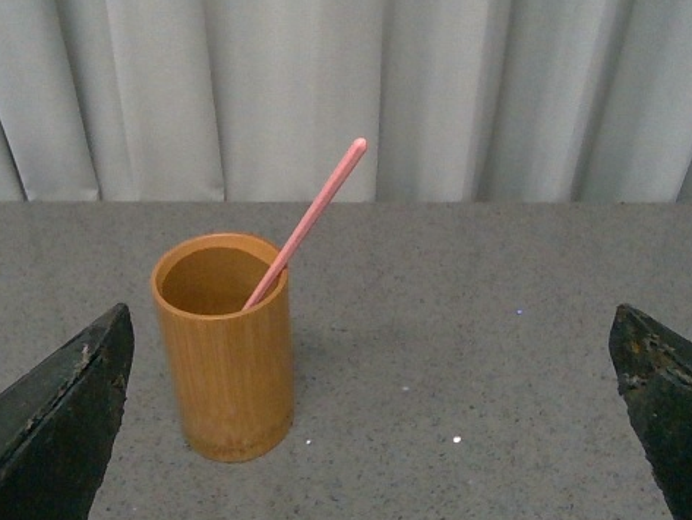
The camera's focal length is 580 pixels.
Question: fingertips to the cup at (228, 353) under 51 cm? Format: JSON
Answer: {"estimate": true}

